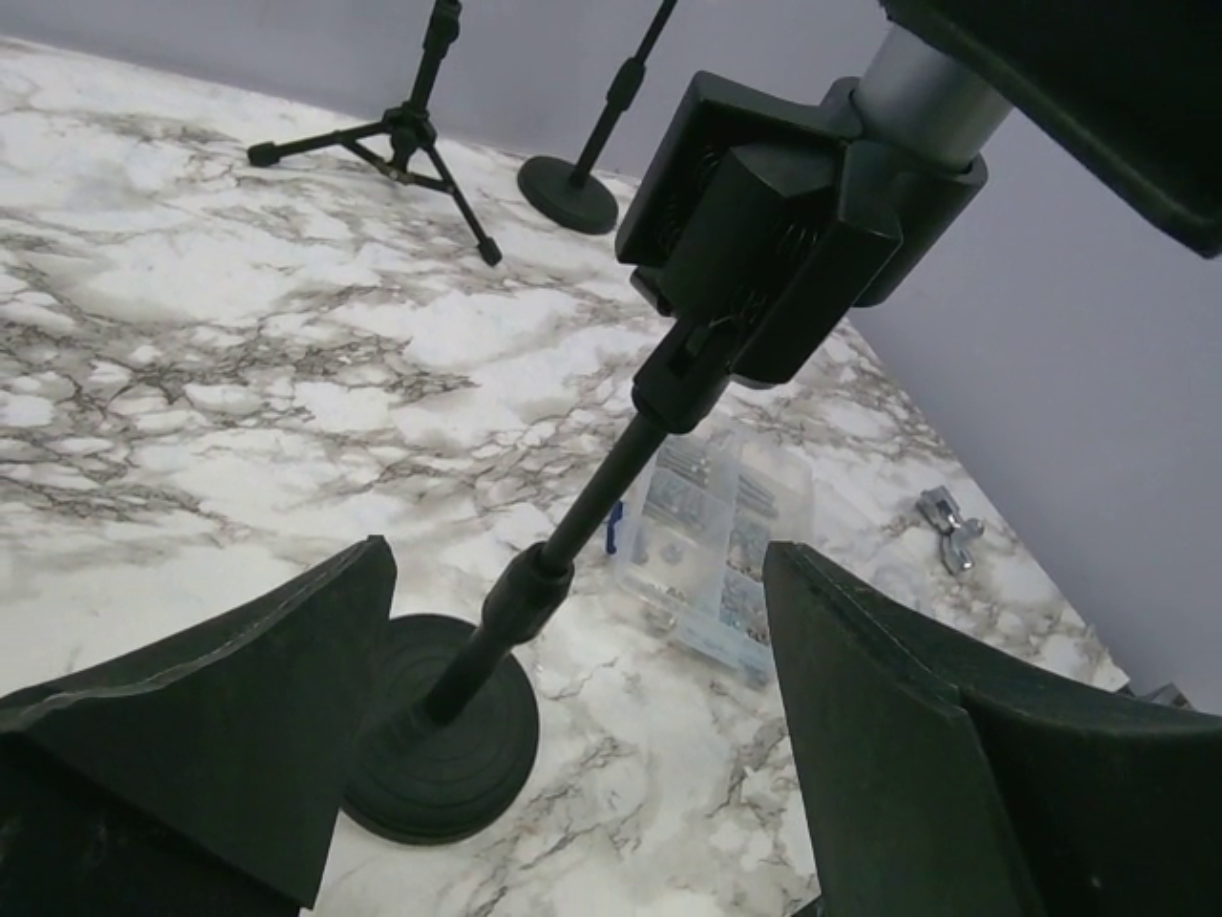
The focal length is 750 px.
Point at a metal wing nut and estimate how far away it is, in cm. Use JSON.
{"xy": [948, 526], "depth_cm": 70.2}
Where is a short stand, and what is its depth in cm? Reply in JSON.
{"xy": [592, 516], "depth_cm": 24.5}
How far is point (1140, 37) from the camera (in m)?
0.11
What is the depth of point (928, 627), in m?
0.10
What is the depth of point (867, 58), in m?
0.91
